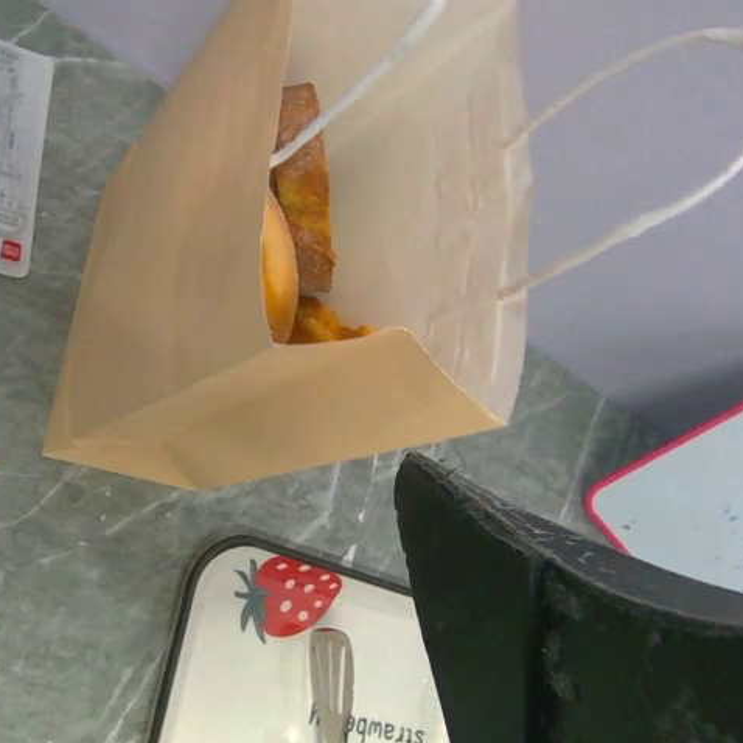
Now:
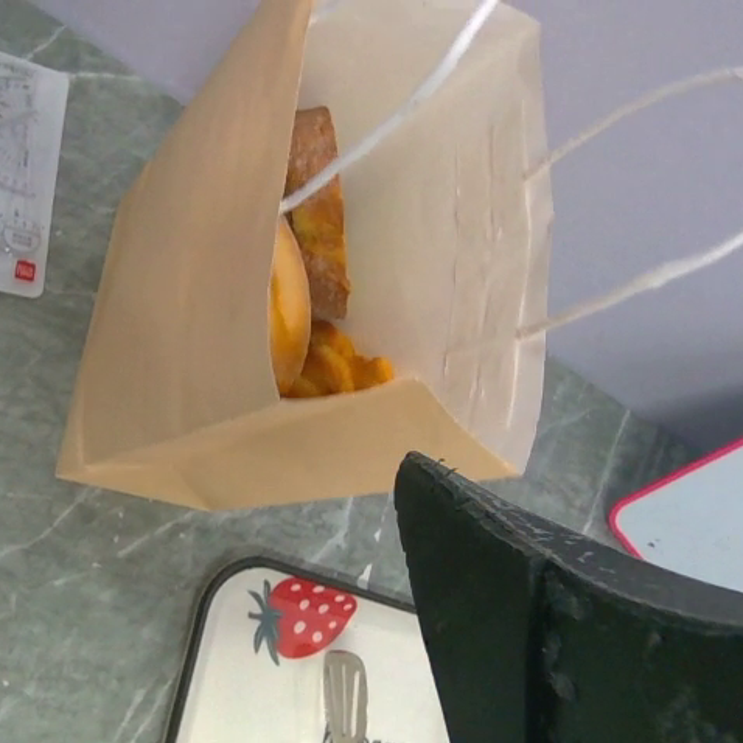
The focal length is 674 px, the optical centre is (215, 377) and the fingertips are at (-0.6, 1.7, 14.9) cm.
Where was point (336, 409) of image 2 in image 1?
[325, 366]
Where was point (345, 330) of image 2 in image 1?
[330, 303]
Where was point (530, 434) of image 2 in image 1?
[512, 392]
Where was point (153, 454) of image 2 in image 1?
[139, 427]
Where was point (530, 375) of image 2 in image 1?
[513, 334]
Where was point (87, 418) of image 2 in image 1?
[74, 396]
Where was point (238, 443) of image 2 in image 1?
[225, 412]
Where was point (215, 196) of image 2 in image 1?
[203, 169]
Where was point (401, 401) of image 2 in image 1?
[390, 356]
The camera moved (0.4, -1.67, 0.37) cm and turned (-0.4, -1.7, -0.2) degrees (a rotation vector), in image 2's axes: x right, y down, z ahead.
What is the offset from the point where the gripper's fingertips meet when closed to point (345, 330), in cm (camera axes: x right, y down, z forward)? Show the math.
Match in image 1: (330, 303)
Lens distortion: small
Without the rotation = (330, 303) rotated by (0.4, 1.7, 0.2) degrees = (351, 298)
Disparity in y = 298 - 330 = -32 px
Pixels from centre = 298 - 377 = -79 px
Depth = (focal length × move down - pixels from centre × move ahead) / disparity = (674 × (-1.67) - (-79) × 0.37) / (-32) = (-1125.58 - (-29.23)) / (-32) = -1096.35 / (-32) = 34.3 cm
Right of the camera = (x - centre x) × depth / focal length = (345 - 215) × 34.3 / 674 = 6.6 cm
Down from the camera = (y - centre y) × depth / focal length = (330 - 377) × 34.3 / 674 = -2.4 cm
Offset = (right, down, depth) - fingertips = (6.6, -2.4, 34.3) - (-0.6, 1.7, 14.9) = (7.2, -4.1, 19.4) cm
Would the fingertips close on that exact spot? no
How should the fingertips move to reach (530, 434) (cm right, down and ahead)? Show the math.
Match in image 1: (512, 392)
Lens distortion: small
Without the rotation = (512, 392) rotated by (0.4, 1.7, 0.2) degrees = (536, 389)
Disparity in y = 389 - 434 = -45 px
Pixels from centre = 389 - 377 = 12 px
Depth = (focal length × move down - pixels from centre × move ahead) / disparity = (674 × (-1.67) - 12 × 0.37) / (-45) = (-1125.58 - 4.44) / (-45) = -1130.02 / (-45) = 25.1 cm
Right of the camera = (x - centre x) × depth / focal length = (530 - 215) × 25.1 / 674 = 11.7 cm
Down from the camera = (y - centre y) × depth / focal length = (434 - 377) × 25.1 / 674 = 2.1 cm
Offset = (right, down, depth) - fingertips = (11.7, 2.1, 25.1) - (-0.6, 1.7, 14.9) = (12.3, 0.4, 10.2) cm
Would the fingertips close on that exact spot? no
